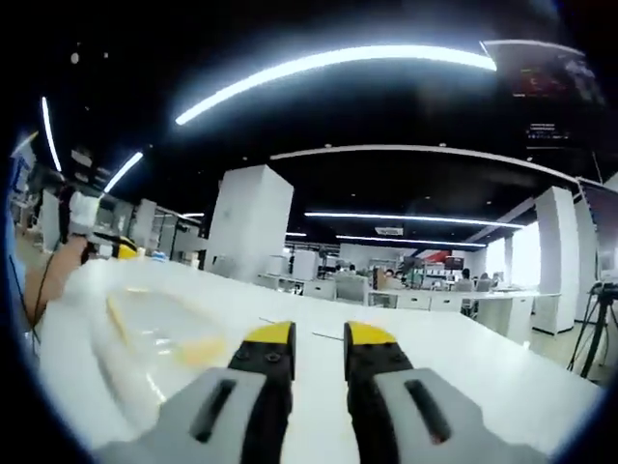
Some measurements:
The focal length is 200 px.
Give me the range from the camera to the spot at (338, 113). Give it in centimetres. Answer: Estimated at 233.3 centimetres.
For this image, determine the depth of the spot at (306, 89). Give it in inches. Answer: Looks like 78.2 inches.
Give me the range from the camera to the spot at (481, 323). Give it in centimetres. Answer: About 231.7 centimetres.
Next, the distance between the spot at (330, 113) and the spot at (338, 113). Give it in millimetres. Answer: About 102 millimetres apart.
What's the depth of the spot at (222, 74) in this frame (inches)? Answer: Looks like 63.5 inches.
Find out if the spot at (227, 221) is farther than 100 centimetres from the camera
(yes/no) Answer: Yes
